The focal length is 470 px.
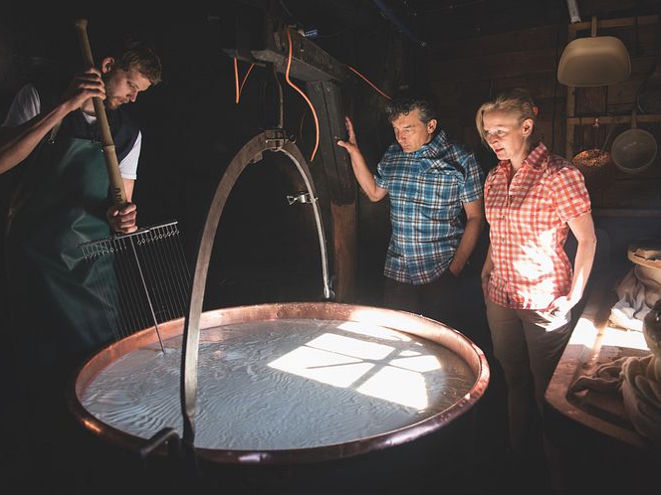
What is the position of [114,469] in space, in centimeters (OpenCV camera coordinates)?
(-63, 65, 137)

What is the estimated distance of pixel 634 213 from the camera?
3.40 m

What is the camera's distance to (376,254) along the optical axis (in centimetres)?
418

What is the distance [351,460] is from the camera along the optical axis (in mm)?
1263

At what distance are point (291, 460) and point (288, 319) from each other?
4.98 ft

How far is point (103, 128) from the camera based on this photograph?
1958 mm

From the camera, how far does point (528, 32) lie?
3565 millimetres

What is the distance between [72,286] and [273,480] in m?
1.69

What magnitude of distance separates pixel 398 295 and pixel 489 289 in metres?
0.75

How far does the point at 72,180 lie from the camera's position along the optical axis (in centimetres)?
238

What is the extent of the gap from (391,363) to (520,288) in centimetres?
90

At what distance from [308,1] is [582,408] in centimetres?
278

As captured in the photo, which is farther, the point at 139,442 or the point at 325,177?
the point at 325,177

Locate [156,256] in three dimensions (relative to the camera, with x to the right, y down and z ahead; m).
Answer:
(-1.61, 0.09, 4.39)

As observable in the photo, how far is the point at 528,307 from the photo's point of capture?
2.51m

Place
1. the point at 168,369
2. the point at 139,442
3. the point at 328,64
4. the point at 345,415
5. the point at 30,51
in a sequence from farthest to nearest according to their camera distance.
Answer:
the point at 30,51
the point at 328,64
the point at 168,369
the point at 345,415
the point at 139,442

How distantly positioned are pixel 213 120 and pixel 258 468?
4007 millimetres

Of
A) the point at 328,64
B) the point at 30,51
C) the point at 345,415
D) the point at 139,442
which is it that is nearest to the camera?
the point at 139,442

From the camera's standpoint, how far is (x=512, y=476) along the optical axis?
9.62 ft

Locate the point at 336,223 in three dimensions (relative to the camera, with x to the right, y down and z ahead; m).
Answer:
(0.06, -0.21, 4.02)

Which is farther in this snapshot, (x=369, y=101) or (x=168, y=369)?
(x=369, y=101)

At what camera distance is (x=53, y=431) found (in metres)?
2.54

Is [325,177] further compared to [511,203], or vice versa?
[325,177]
